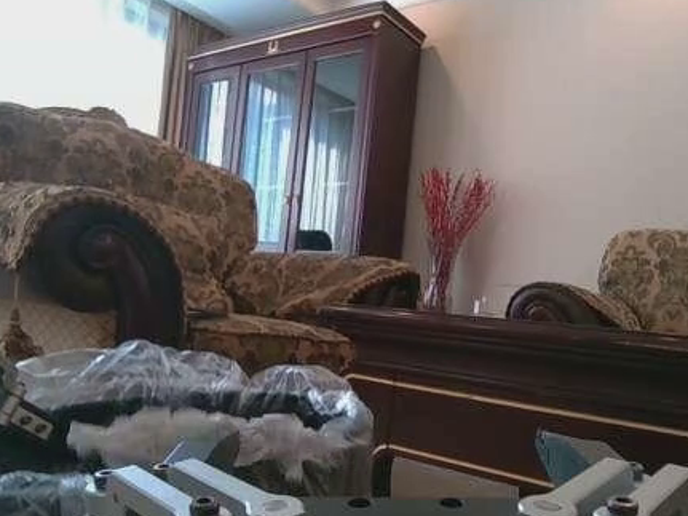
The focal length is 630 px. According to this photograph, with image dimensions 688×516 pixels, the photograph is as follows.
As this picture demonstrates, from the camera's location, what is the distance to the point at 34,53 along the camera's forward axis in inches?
139.83

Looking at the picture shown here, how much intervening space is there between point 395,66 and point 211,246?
6.138ft

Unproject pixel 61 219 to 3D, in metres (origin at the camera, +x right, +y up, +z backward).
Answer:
(-0.467, 0.062, -1.048)

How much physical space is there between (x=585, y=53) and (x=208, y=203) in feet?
6.695

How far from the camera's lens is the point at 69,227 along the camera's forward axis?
1.064 m

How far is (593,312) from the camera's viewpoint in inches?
77.23

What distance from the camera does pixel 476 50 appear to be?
341.3 cm

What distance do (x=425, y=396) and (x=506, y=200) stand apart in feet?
8.061

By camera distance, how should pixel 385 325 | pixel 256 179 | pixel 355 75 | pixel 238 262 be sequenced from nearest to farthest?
pixel 385 325, pixel 238 262, pixel 355 75, pixel 256 179

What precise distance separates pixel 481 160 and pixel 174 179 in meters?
1.824

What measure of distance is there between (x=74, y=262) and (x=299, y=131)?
254.1 centimetres

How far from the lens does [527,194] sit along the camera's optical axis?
3.114 metres

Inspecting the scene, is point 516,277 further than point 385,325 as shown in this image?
Yes

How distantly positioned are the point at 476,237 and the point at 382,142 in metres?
0.698

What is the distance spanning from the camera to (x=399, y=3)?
12.387 ft

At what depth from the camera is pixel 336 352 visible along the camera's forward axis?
154.2cm

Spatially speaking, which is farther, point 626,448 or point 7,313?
point 7,313

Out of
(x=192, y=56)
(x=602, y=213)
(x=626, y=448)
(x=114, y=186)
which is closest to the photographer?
(x=626, y=448)

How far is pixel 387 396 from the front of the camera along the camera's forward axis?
91.2 cm

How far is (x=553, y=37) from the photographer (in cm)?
316.0

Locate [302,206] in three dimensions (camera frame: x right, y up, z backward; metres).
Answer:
(-0.227, 0.277, -3.480)

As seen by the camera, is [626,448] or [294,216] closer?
[626,448]

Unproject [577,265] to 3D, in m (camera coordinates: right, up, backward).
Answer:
(1.094, -0.039, -2.907)
